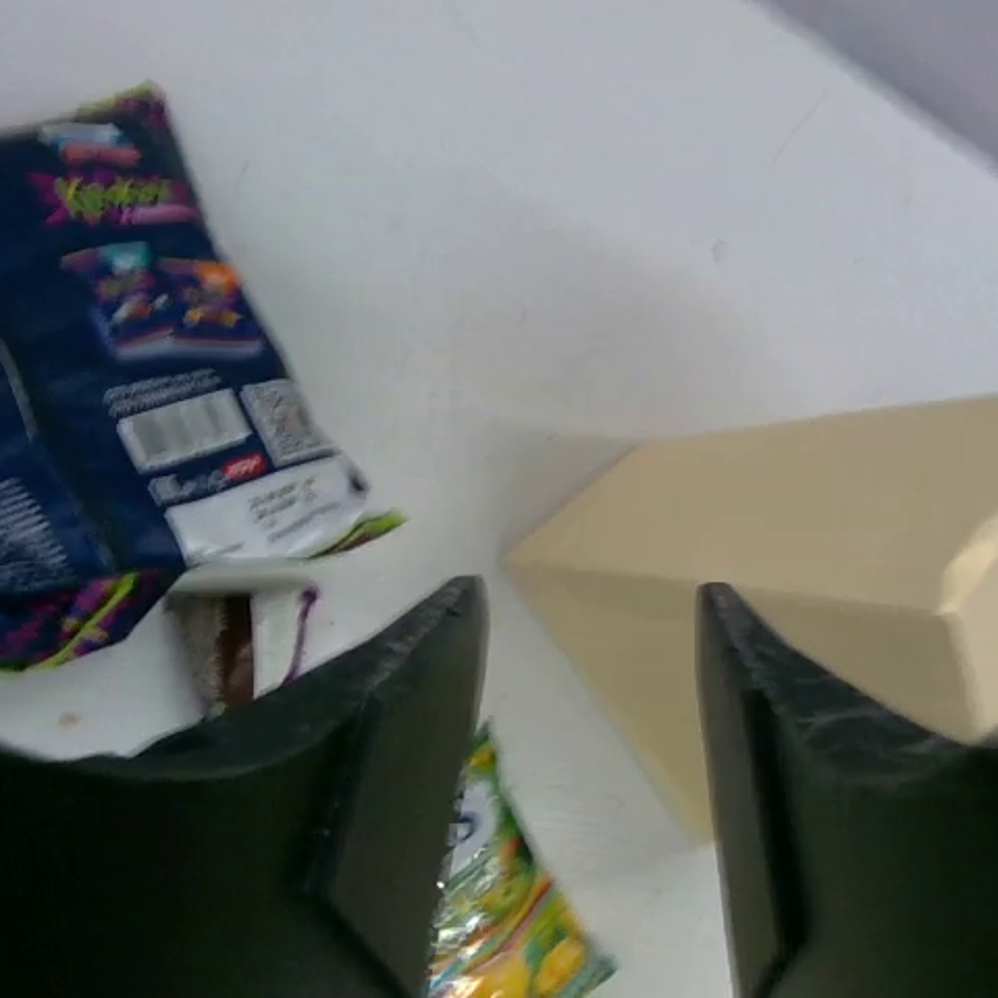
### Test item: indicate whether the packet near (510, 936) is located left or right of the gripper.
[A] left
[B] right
[A]

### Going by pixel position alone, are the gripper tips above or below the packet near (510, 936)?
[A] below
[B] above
[B]

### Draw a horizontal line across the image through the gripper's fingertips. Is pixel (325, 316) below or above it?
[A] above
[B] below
[A]

